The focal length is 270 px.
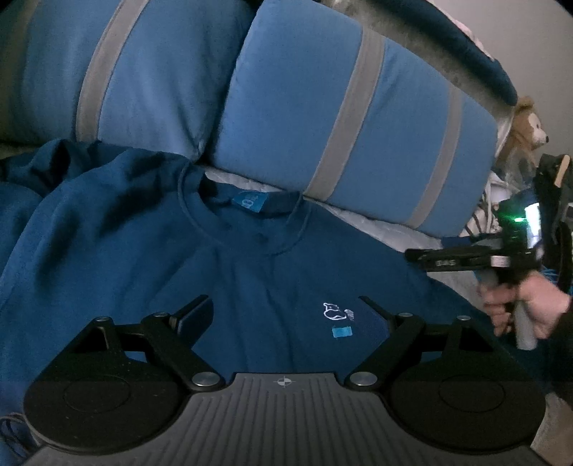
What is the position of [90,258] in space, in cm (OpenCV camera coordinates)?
(-17.1, 1.5, 19.1)

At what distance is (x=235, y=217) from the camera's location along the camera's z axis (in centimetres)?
31.8

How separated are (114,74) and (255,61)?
7.69 inches

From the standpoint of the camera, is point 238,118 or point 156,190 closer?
point 156,190

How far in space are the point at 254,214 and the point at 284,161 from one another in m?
0.101

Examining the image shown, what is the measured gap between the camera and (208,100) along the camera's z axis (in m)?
0.321

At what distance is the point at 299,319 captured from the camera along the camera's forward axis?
0.835ft

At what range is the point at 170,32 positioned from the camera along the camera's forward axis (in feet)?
0.822

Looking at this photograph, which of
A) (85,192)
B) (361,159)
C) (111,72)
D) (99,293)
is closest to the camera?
(99,293)

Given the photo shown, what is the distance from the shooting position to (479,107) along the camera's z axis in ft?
1.341

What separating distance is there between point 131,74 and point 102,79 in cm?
4.4

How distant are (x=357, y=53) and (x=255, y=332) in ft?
1.299

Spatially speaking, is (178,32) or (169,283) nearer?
(169,283)

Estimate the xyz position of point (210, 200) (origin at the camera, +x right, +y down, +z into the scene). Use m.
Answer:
(-0.089, -0.049, 0.313)

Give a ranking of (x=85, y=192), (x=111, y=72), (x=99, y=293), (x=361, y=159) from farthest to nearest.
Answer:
1. (x=361, y=159)
2. (x=111, y=72)
3. (x=85, y=192)
4. (x=99, y=293)

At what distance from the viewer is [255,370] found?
0.645ft

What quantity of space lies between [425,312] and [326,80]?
0.344m

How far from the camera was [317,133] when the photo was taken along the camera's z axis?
1.194ft

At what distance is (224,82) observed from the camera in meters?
0.326

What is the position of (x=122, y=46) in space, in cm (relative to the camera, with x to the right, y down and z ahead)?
(-21.3, -25.6, 23.4)

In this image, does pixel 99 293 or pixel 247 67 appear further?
pixel 247 67

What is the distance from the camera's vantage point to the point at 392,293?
0.320 metres

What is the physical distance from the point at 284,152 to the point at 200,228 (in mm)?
173
